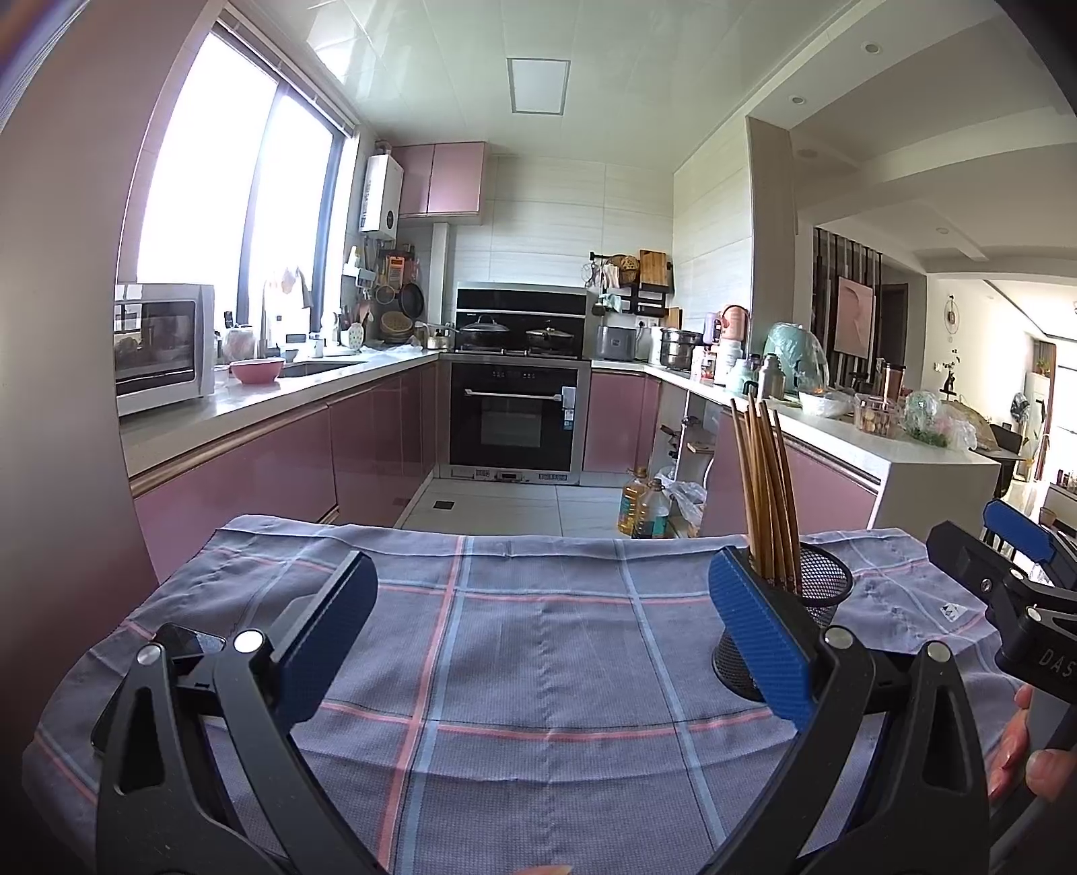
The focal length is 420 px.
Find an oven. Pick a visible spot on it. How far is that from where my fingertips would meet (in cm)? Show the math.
Where the fingertips would meet: at (541, 543), depth ~ 13.1 cm
Oven: at (517, 411), depth ~ 250.2 cm
Ahead = object depth - fingertip depth = 250.2 - 13.1 = 237.1 cm
Right of the fingertips ~ -14.5 cm
Down from the fingertips ~ -17.9 cm
Total distance = sqrt(ahead**2 + right**2 + down**2) = sqrt(237.1**2 + (-14.5)**2 + (-17.9)**2) = 238.2 cm
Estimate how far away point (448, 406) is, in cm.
247.5
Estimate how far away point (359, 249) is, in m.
2.169
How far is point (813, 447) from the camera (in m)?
0.845
